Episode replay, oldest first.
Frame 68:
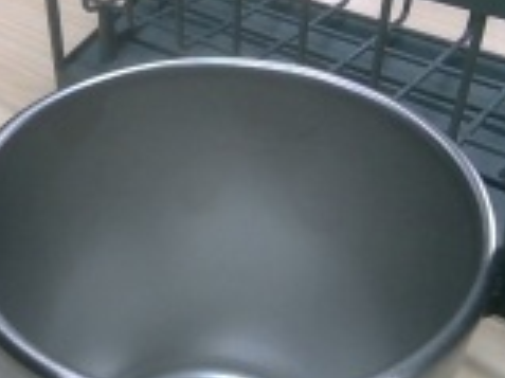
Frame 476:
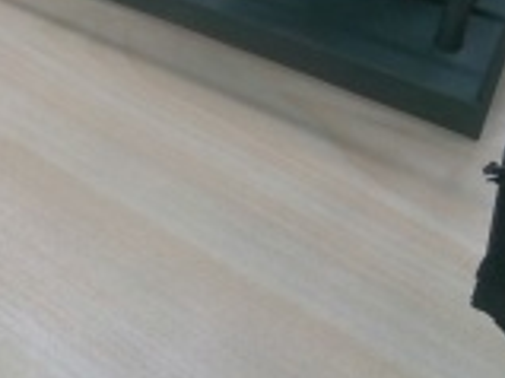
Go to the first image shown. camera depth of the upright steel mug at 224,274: 16.0 centimetres.
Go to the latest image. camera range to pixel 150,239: 19.5 centimetres.
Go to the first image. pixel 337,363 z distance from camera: 15.5 centimetres.
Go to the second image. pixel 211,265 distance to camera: 19.1 centimetres.
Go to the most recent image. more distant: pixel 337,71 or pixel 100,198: Pixel 337,71.
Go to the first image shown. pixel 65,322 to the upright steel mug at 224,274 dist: 3.7 centimetres.
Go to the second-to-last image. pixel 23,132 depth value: 12.4 centimetres.
